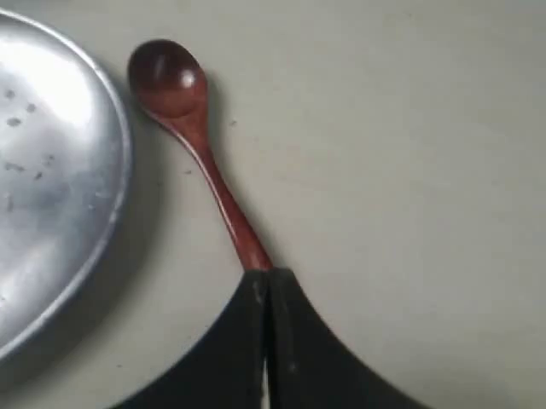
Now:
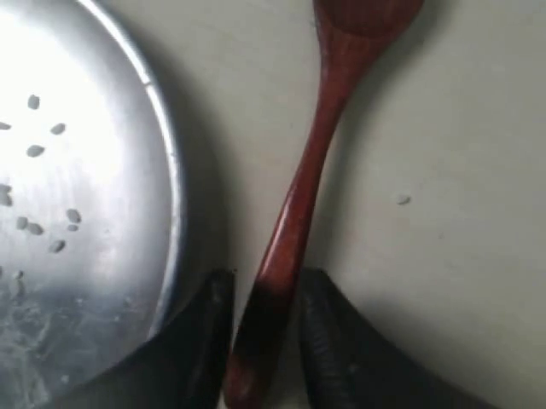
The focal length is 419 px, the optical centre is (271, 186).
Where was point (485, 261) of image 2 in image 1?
[285, 150]
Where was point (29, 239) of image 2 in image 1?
out of view
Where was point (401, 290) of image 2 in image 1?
[241, 170]
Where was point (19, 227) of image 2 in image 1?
out of view
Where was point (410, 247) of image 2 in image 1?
[242, 147]
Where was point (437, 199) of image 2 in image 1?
[253, 122]
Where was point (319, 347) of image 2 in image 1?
on the gripper
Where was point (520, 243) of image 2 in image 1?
[302, 139]
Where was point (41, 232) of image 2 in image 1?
out of view
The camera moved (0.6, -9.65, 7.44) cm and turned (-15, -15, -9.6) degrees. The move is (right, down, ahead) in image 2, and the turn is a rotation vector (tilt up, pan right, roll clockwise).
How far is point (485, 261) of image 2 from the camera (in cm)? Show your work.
Same point in image 1: (285, 150)
Lens distortion: small
Corrected for the turn = (285, 150) rotated by (15, 15, 9.6) degrees = (419, 43)
Shift in y = 43 - 261 = -218 px
Pixels from centre = 43 - 186 = -143 px
Depth = (focal length * move down - pixels from centre * move ahead) / shift = (419 * (-9.65) - (-143) * 7.44) / (-218) = (-4043.35 - (-1063.92)) / (-218) = -2979.43 / (-218) = 13.7 cm
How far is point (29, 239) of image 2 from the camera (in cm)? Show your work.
Same point in image 1: out of view, so can't triangulate
Estimated depth: about 13.1 cm
